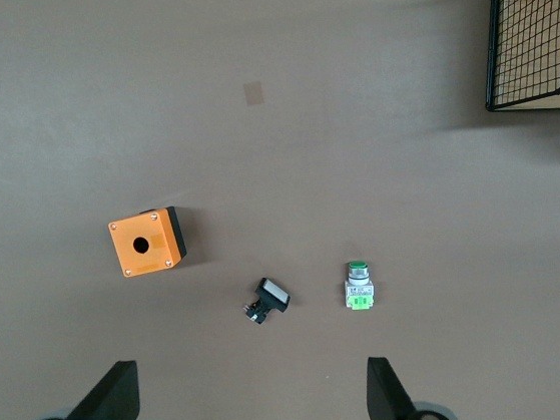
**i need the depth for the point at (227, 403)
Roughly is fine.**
609 mm from the camera.

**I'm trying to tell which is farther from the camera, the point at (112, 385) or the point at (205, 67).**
The farther one is the point at (205, 67).

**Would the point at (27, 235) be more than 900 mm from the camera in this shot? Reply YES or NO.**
NO

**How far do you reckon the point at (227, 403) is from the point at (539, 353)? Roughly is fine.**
Just about 482 mm.

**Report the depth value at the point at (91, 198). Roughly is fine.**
569 mm.

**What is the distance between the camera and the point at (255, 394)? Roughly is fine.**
Around 604 mm.

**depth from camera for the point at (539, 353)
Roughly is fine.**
It's 569 mm away.

